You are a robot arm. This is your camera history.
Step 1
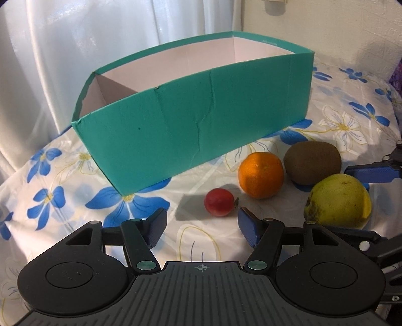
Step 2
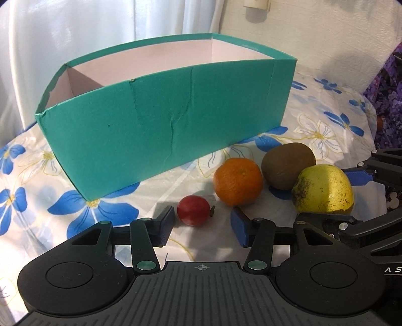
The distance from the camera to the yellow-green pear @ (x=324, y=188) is 12.5 cm.
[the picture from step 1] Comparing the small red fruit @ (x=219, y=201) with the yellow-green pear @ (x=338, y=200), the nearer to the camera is the yellow-green pear.
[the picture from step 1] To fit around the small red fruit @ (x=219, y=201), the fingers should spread 2.7 cm.
